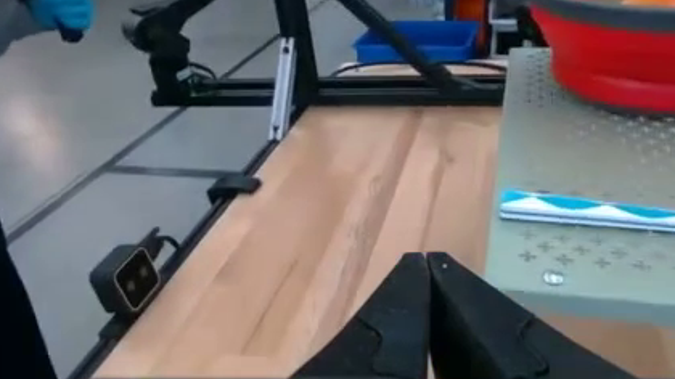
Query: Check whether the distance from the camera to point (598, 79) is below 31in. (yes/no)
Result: Yes
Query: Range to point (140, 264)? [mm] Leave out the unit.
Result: 464
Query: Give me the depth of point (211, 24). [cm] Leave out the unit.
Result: 472.6
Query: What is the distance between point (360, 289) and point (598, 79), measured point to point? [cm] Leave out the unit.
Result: 25.1
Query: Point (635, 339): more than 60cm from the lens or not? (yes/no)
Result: No
